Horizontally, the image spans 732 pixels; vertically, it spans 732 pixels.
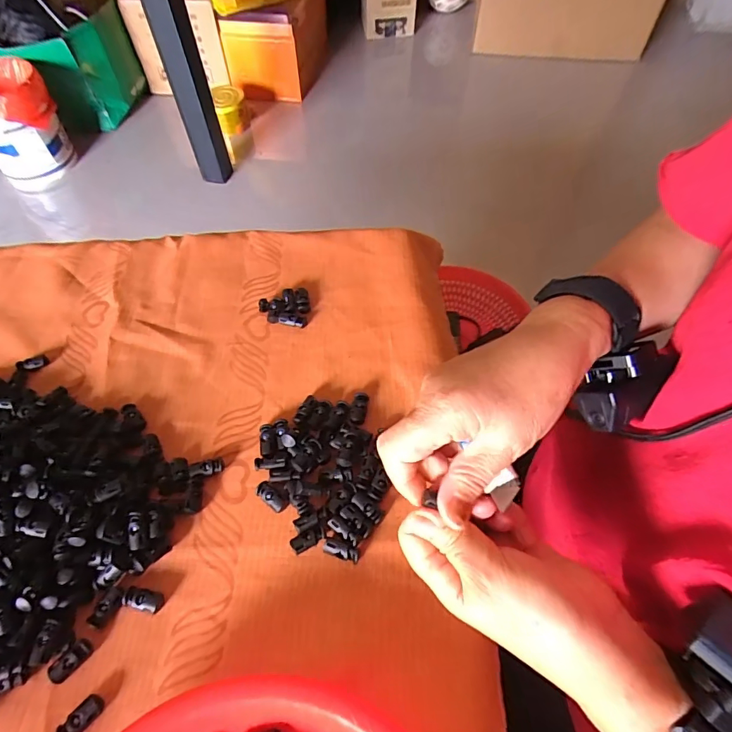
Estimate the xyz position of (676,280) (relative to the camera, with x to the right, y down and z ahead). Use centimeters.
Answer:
(20.9, -5.7, 31.8)

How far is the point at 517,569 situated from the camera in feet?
0.795

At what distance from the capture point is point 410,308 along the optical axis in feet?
1.525

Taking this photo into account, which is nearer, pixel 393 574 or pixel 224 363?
pixel 393 574

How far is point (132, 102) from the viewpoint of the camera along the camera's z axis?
5.096 feet

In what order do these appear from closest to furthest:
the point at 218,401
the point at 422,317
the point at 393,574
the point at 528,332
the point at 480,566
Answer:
the point at 480,566, the point at 528,332, the point at 393,574, the point at 218,401, the point at 422,317

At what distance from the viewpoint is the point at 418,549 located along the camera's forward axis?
27.5cm

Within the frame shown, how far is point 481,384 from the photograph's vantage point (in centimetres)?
25.8

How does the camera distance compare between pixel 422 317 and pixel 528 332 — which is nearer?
pixel 528 332

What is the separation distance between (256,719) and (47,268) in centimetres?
50.1

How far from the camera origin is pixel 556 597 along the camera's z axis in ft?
0.760

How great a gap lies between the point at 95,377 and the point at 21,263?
0.205 m

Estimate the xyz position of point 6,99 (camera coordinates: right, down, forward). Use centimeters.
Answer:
(-95.2, -70.2, 116.4)

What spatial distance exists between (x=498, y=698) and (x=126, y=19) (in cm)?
191.2

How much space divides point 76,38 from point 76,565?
1639mm

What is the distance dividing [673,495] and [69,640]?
403 millimetres

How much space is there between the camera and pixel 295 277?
1.613ft

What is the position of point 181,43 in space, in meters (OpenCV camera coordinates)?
(-0.433, -0.752, 1.052)

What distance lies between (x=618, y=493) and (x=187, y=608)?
1.052ft

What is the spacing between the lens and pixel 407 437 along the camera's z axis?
25.8cm

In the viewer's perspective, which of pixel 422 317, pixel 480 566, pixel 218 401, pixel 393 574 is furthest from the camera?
pixel 422 317

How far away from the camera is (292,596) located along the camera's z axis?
1.043 ft
